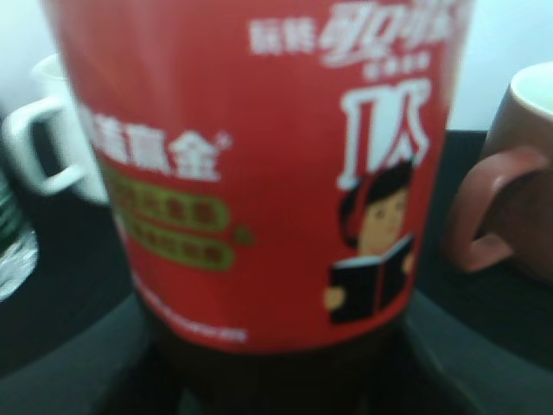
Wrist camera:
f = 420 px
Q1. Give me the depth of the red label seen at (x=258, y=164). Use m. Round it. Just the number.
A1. 0.05

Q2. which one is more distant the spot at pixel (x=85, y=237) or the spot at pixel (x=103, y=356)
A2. spot at pixel (x=85, y=237)

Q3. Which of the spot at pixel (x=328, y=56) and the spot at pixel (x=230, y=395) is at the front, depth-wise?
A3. spot at pixel (x=328, y=56)

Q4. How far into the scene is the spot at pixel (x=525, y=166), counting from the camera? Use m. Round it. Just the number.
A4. 0.18

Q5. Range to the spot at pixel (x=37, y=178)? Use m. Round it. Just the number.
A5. 0.24

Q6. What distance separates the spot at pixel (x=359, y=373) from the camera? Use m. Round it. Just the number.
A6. 0.08

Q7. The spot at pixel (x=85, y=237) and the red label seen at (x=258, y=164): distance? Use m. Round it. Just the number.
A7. 0.22

